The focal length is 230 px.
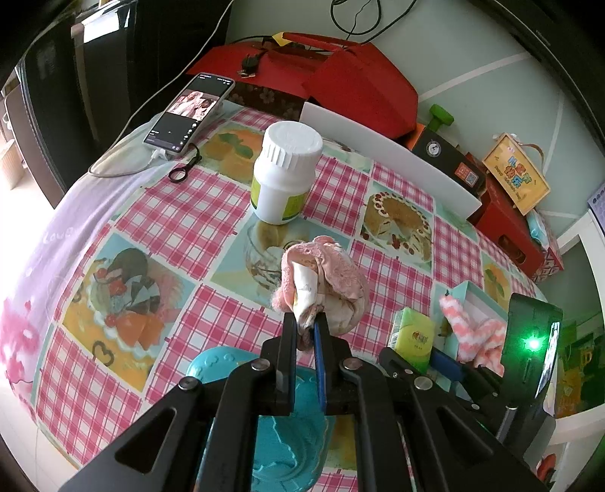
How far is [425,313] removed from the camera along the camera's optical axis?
24.5 cm

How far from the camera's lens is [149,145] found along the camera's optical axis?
9.76 inches

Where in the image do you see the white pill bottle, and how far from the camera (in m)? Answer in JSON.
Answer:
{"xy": [286, 170], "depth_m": 0.179}

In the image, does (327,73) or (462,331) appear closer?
(462,331)

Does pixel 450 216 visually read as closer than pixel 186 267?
No

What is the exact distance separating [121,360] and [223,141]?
0.302 metres

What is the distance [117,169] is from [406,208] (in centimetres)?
42.1

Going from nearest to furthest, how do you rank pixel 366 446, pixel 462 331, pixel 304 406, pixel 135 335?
pixel 366 446 < pixel 304 406 < pixel 135 335 < pixel 462 331

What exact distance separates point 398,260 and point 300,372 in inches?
8.26

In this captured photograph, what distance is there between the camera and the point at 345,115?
360mm

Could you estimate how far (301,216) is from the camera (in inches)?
10.51

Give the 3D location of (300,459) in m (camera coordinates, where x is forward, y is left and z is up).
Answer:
(0.083, 0.001, -0.098)

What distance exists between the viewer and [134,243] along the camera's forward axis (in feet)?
0.626

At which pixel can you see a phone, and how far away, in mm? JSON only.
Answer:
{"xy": [189, 114], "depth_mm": 261}

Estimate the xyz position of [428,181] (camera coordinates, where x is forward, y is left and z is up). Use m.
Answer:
(0.379, -0.245, 0.152)

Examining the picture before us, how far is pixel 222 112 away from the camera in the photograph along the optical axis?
0.326 m

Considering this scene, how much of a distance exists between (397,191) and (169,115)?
14.56 inches

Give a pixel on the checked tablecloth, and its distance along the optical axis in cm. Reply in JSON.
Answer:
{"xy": [182, 212], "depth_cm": 22.4}

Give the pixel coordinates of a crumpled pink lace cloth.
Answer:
(329, 280)

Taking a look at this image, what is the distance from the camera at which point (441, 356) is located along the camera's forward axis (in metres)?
0.193

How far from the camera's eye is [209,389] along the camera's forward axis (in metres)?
0.068
